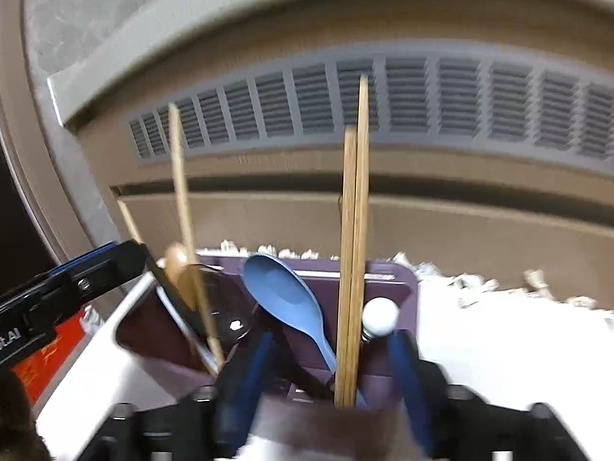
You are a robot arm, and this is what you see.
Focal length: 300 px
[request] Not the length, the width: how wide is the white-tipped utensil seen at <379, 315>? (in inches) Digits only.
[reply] 0.7
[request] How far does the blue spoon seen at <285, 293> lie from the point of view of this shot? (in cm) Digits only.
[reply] 17.4
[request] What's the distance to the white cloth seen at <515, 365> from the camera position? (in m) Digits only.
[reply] 0.192
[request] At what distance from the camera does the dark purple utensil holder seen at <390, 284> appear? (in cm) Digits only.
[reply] 15.6
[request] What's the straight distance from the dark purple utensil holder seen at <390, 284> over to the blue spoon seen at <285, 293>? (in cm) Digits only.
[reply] 6.2
